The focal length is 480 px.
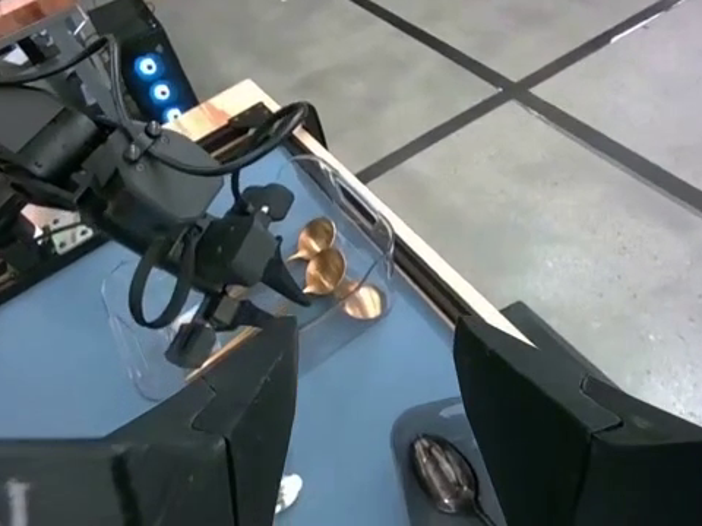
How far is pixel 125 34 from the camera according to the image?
1781 mm

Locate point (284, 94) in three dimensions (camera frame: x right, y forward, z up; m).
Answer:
(-0.311, 2.209, 0.790)

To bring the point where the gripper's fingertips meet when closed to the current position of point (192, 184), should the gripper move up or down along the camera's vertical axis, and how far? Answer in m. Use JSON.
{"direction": "up", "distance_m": 0.071}

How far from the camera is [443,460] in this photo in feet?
1.21

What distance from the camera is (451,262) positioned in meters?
1.49

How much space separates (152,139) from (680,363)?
1.34 metres

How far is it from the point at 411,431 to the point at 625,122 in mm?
1744

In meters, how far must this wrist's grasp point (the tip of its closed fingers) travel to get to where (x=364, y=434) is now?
0.34

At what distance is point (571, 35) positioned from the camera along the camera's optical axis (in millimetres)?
2036

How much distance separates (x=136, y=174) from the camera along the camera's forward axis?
0.989ft

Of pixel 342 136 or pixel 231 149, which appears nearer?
pixel 231 149

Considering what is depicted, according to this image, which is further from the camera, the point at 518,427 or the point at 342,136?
the point at 342,136

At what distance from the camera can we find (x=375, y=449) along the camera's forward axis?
418 mm

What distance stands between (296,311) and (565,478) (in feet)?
1.49

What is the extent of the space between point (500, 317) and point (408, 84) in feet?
5.94

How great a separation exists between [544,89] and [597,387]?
2066 mm

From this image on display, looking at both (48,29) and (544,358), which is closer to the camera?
(544,358)

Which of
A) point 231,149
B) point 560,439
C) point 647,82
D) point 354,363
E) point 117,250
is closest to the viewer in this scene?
point 560,439

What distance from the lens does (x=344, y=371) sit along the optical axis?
0.47 meters

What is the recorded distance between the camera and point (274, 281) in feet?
1.48

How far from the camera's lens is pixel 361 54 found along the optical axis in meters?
2.26

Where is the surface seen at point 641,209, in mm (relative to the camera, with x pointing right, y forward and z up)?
(899, 1478, 166)

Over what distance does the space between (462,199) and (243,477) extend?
5.382 ft

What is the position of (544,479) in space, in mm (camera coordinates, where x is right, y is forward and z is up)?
(29, 73, -33)

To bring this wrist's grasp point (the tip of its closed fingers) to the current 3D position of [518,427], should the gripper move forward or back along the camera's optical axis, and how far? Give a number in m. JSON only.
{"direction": "back", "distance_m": 0.030}

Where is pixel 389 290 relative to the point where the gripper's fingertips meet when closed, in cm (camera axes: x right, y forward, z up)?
(3.2, 39.7, -1.1)

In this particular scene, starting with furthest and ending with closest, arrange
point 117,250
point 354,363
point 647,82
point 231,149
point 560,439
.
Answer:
point 647,82, point 231,149, point 117,250, point 354,363, point 560,439
